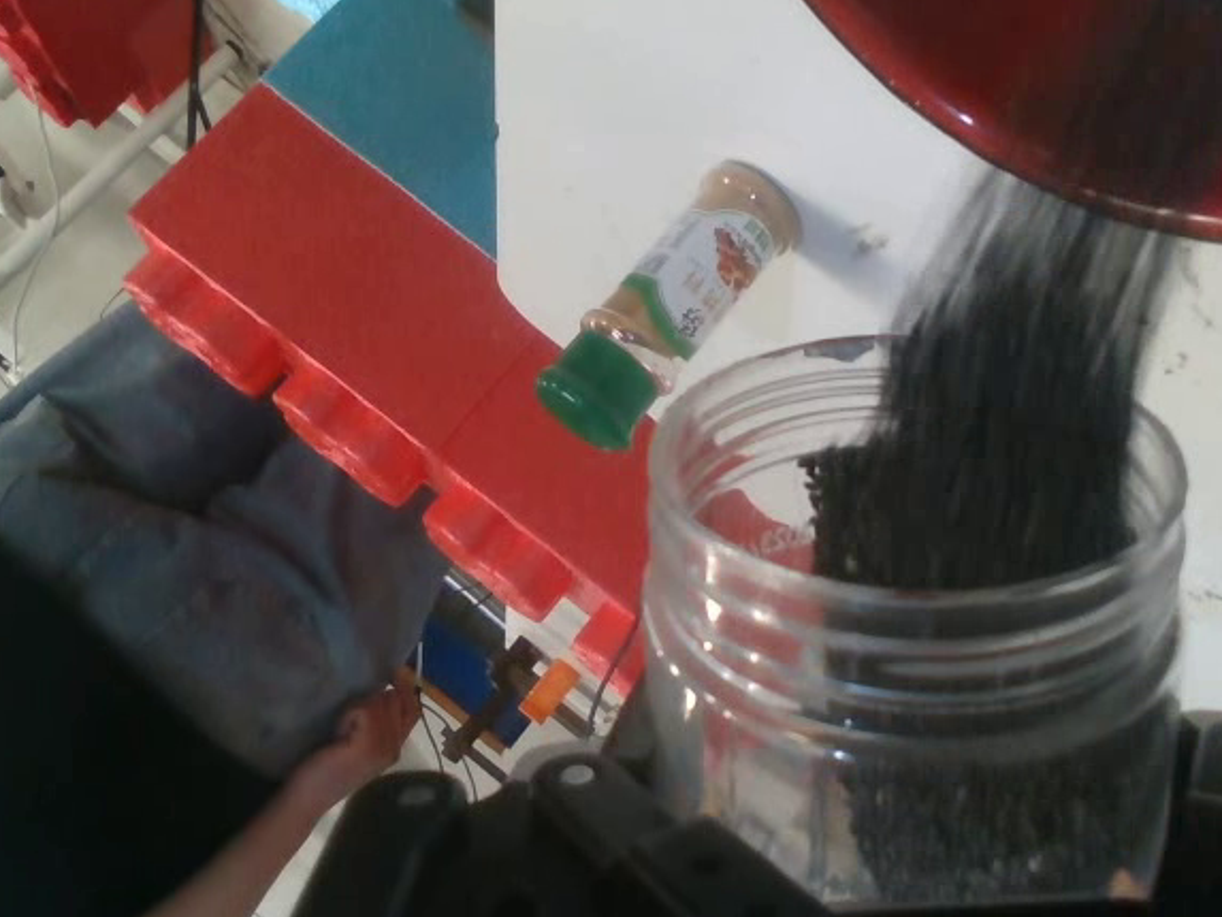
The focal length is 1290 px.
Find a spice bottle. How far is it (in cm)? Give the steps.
Location: (621, 363)
Edges: (568, 427), (771, 180)
Size in pixels = sqrt((771 - 568)^2 + (427 - 180)^2) = 320 px
Physical size ≈ 10.4 cm
Distance from the camera = focal length * physical size / size in pixels = 1290 * 10.4 / 320 = 41.9 cm
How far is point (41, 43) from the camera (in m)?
2.122
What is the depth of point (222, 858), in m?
1.053
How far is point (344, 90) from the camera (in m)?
1.001
